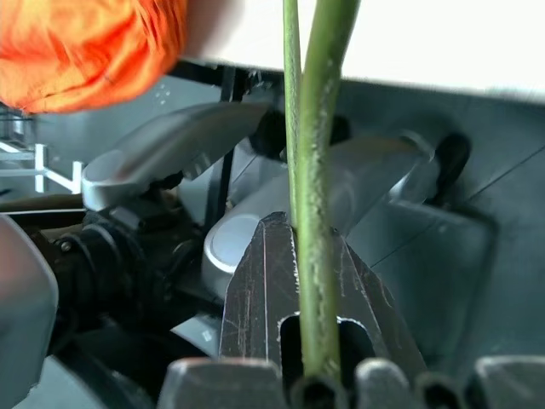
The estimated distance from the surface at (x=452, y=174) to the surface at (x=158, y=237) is 585 millimetres.
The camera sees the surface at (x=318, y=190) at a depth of 62 millimetres.
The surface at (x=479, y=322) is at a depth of 718 millimetres.
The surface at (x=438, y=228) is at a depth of 750 millimetres.
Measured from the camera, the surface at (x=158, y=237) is 320 millimetres away.
